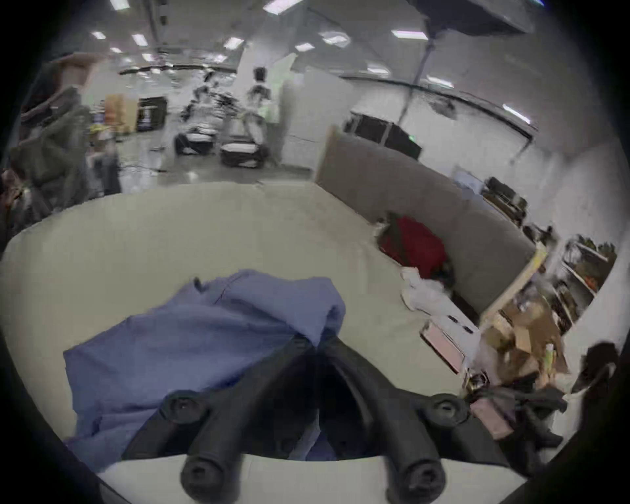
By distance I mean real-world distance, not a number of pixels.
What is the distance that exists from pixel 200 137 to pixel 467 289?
3724mm

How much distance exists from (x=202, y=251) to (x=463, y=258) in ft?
2.69

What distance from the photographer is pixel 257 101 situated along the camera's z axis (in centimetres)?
184.9

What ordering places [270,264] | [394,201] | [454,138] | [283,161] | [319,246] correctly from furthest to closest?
[454,138] > [283,161] > [394,201] > [319,246] > [270,264]

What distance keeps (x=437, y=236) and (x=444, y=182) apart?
7.95 inches

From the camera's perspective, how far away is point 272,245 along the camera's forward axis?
51.7 cm

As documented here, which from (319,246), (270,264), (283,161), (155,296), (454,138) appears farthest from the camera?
(454,138)

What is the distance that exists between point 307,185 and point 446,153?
20.662 feet

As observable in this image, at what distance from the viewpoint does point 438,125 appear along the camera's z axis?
4.22m

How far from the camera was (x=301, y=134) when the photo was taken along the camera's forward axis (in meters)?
2.56

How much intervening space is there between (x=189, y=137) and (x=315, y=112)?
82.32 inches

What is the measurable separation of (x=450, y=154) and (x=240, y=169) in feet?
20.46

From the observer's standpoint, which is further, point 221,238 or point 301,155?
point 301,155

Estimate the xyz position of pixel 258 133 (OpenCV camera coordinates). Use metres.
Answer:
(-0.831, -1.736, 2.291)

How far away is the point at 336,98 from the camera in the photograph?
232.0 cm

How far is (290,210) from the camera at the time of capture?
715mm

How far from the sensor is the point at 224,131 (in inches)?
106.62

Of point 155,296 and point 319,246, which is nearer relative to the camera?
point 155,296

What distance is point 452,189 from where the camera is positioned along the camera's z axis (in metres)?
0.53

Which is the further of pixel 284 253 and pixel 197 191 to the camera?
pixel 197 191

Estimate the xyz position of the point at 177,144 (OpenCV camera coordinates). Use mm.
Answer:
(-2282, -1789, 2189)

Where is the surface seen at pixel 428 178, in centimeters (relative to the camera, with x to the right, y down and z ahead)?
(42.5, -28.0, 58.3)

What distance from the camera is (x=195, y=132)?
2384mm
